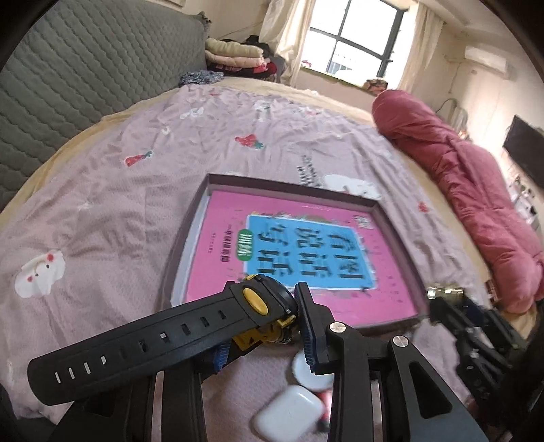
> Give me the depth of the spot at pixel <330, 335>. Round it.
3 in
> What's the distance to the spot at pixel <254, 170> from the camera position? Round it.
16 in
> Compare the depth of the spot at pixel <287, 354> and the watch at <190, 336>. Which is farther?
the spot at pixel <287, 354>
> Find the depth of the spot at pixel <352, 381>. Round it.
2 in
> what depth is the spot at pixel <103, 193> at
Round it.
10 in
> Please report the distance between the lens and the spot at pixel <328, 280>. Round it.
9 in
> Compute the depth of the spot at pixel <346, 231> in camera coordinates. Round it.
12 in
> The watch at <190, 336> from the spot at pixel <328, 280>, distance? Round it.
8 in
